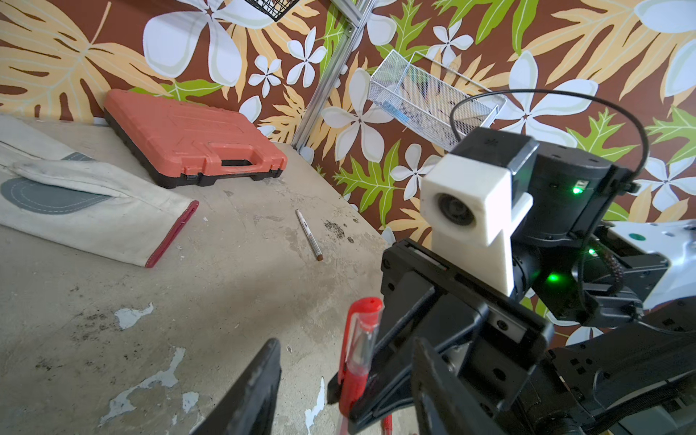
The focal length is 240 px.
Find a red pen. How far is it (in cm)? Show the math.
Position in the image: (365, 309)
Edges: (339, 362), (369, 368)
Span in pixels = sqrt((369 - 339)^2 + (368 - 362)^2) = 31 px
Actual span ≈ 1.3 cm
Depth = focal length * actual span / span in pixels = 240 * 1.3 / 31 = 10.1 cm
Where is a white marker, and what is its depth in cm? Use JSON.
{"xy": [305, 227], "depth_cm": 49.7}
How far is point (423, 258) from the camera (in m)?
0.163
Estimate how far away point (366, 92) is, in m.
0.722
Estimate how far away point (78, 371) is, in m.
0.196
